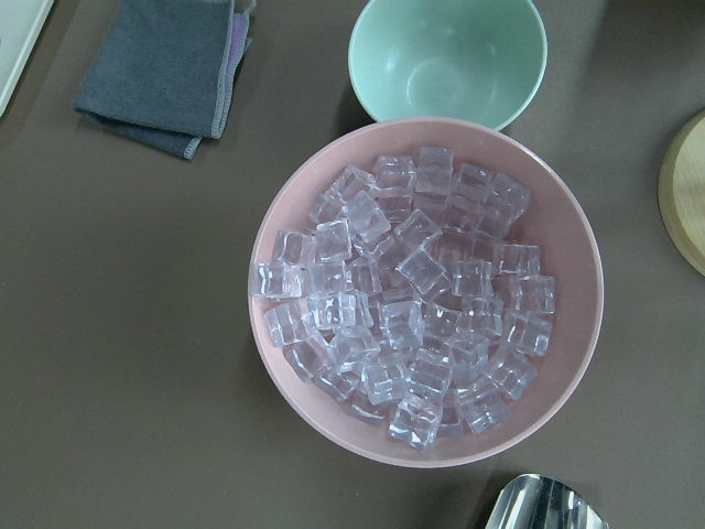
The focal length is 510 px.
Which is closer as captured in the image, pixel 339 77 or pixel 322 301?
pixel 322 301

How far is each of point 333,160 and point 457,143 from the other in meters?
0.079

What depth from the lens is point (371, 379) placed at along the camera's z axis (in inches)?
12.27

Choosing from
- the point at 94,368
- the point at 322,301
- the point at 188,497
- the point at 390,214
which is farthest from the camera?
the point at 94,368

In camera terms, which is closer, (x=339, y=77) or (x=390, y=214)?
(x=390, y=214)

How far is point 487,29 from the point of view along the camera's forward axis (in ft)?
1.236

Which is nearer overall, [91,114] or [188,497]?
[188,497]

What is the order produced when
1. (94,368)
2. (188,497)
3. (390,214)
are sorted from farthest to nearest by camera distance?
(94,368), (188,497), (390,214)

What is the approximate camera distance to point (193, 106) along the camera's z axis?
0.419 metres

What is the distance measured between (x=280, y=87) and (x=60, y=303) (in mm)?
254

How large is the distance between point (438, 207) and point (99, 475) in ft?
1.073

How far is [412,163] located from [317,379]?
15.3 cm

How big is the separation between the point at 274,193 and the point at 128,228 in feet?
0.413

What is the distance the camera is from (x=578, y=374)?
270 mm

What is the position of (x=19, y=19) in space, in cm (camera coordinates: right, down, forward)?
(-30.6, -22.3, 46.3)

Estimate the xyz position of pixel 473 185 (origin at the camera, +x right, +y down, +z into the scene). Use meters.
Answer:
(0.078, -0.050, 0.331)

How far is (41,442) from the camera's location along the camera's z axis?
40.2 cm

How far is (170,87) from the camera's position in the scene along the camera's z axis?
42.5 centimetres

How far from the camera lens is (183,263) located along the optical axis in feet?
1.345

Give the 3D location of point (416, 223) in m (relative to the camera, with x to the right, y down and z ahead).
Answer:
(0.043, -0.027, 0.348)

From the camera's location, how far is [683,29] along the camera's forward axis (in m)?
0.389

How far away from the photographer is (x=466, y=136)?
0.314 metres

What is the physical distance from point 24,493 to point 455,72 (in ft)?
1.543
